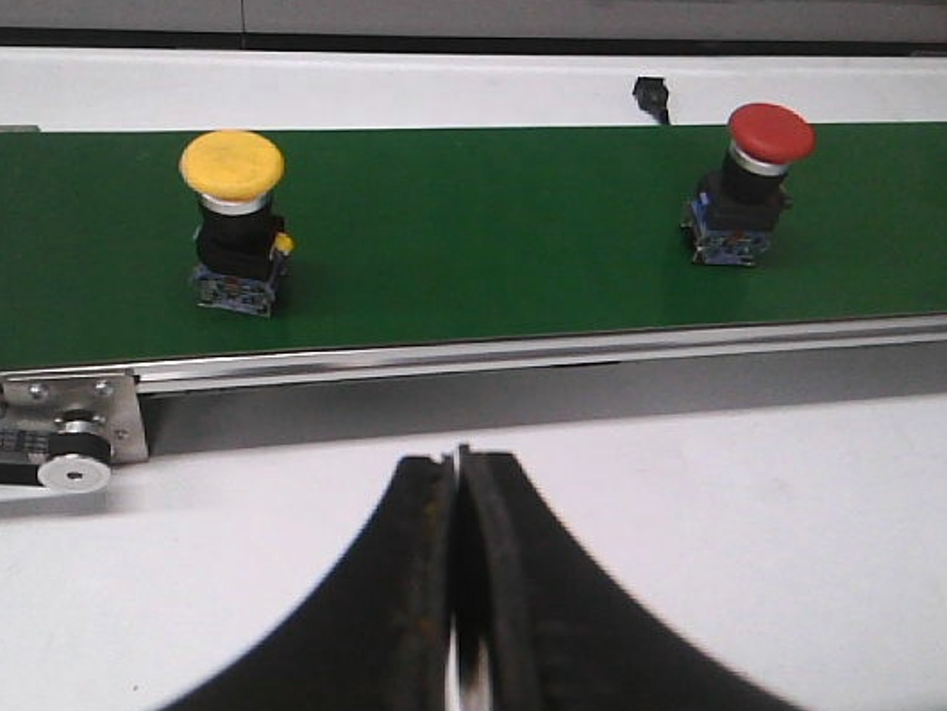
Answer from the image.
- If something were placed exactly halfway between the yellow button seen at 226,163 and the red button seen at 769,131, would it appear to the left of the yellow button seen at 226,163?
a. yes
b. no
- b
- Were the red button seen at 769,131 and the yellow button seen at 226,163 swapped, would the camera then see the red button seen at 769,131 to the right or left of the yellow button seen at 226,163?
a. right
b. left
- b
